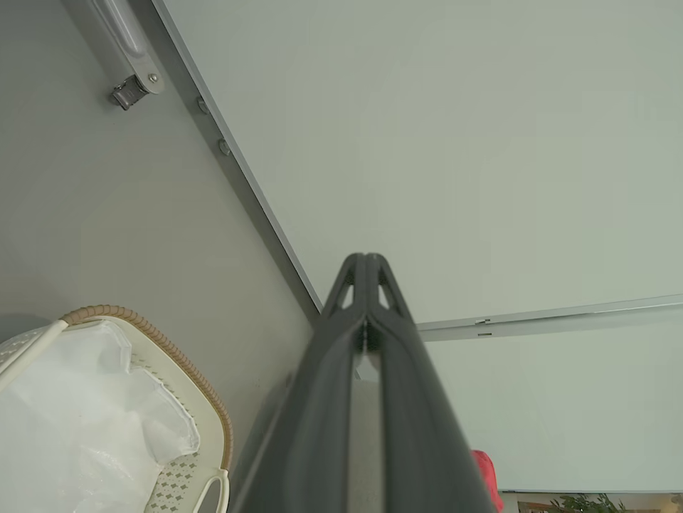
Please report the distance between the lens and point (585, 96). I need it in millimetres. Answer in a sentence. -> The camera is 520 millimetres from point (585, 96).
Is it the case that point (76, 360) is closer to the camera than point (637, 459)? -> yep
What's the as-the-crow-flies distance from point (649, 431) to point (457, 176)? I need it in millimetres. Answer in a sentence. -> I get 1028 millimetres.
